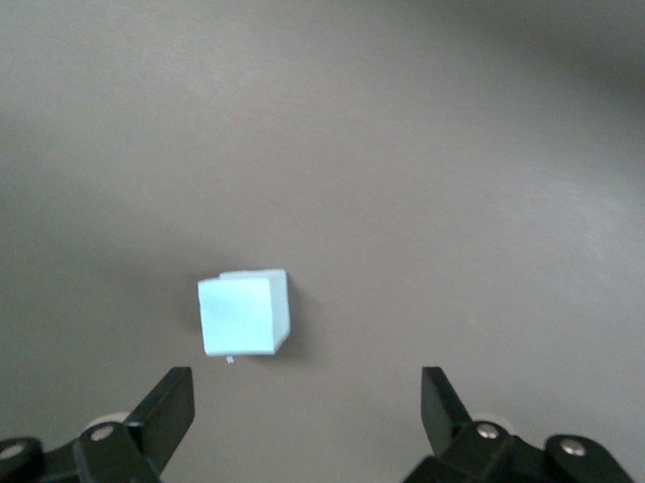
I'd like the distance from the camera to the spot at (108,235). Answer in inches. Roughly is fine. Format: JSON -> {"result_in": 15}
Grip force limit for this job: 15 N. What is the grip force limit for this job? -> 15 N
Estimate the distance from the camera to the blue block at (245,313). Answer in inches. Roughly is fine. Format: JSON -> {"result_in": 12}
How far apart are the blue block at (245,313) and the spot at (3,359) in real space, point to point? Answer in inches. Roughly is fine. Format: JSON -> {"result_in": 12}
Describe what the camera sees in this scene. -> A pale, bluish-white block sits on a plain grey surface. Two black gripper fingers with metal screws reach in from the bottom left and bottom right corners. Nothing else is lying on the surface.
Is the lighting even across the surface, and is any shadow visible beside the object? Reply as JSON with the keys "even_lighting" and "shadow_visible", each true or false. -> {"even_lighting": false, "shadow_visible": true}
